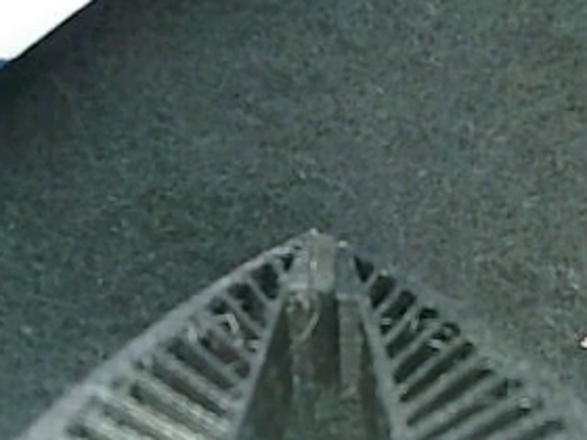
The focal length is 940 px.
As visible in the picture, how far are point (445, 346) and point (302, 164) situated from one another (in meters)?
0.063

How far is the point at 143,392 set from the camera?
0.112 meters

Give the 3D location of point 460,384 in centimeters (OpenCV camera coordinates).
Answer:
(1.9, 1.9, 11.0)

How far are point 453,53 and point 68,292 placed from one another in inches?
3.19

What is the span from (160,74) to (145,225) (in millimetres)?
28

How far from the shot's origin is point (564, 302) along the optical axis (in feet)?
0.529

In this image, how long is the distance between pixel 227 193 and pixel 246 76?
0.022 meters

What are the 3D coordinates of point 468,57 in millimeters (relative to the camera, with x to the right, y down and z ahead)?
(31, -29, 166)

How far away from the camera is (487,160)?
0.539 feet

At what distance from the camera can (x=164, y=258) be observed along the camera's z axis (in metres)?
0.174

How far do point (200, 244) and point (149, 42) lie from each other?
38mm

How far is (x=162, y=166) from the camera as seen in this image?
0.175 metres

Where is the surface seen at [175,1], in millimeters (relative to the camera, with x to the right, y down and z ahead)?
(-22, -41, 176)

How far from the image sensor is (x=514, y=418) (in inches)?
4.12

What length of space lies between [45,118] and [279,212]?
0.155ft

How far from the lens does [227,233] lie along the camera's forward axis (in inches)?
6.77

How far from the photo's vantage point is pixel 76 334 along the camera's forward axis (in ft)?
0.576

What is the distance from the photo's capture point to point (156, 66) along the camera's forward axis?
176 mm
